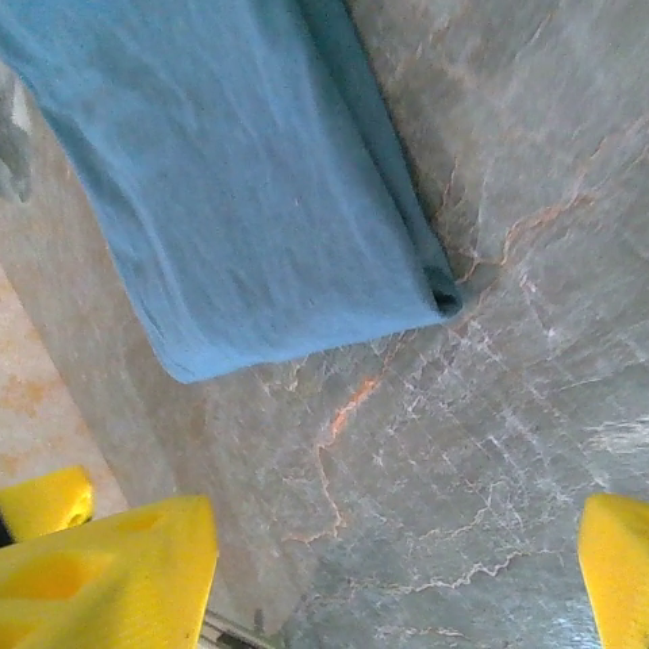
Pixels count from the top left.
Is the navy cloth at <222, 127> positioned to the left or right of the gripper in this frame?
The side of the gripper that the navy cloth at <222, 127> is on is the left.
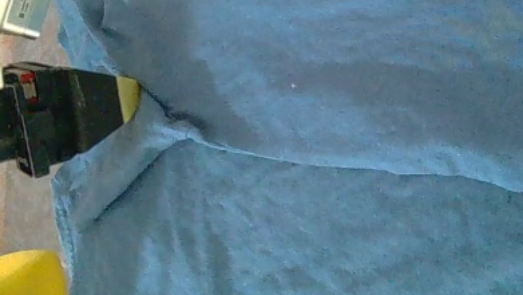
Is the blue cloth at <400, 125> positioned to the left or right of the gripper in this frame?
The side of the gripper that the blue cloth at <400, 125> is on is the right.
